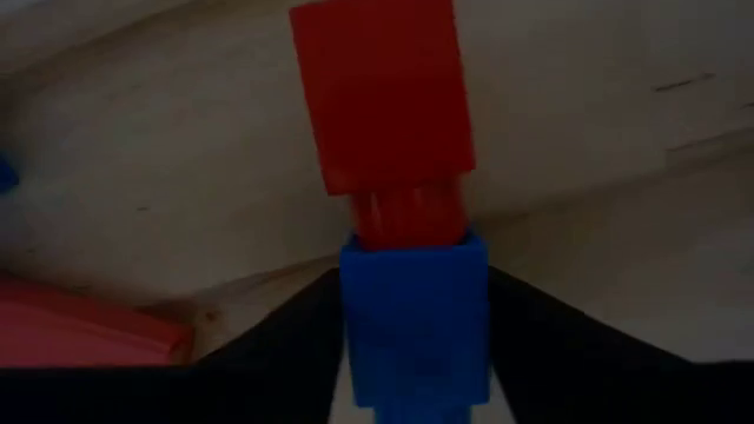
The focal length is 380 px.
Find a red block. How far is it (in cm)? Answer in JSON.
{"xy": [375, 45], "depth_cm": 7.4}
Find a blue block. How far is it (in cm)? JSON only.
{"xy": [415, 289], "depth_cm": 8.6}
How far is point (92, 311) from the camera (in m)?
0.113
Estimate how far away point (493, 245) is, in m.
0.112
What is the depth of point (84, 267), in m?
0.122
